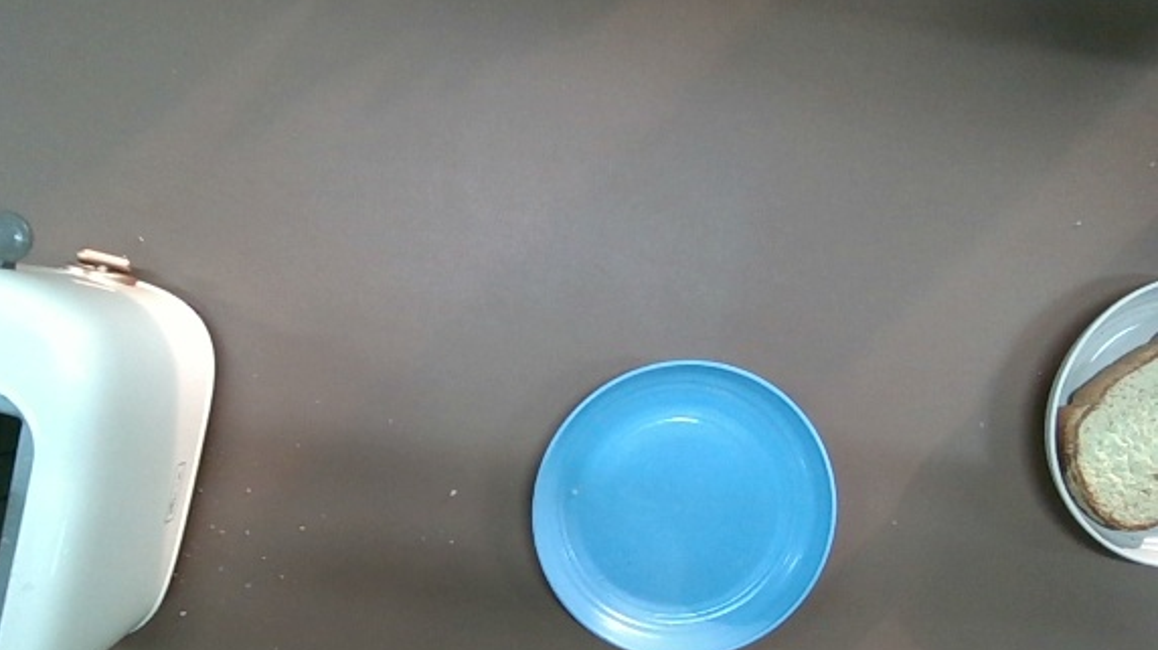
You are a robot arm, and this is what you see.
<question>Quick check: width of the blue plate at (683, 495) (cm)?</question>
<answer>About 19.7 centimeters, judging by the image.</answer>
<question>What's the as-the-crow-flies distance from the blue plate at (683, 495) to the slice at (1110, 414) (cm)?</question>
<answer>About 28.8 centimeters, straight-line.</answer>
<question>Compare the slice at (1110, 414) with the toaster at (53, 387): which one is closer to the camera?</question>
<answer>It's the toaster.</answer>
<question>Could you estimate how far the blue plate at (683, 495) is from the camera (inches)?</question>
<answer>It's about 20.9 inches away.</answer>
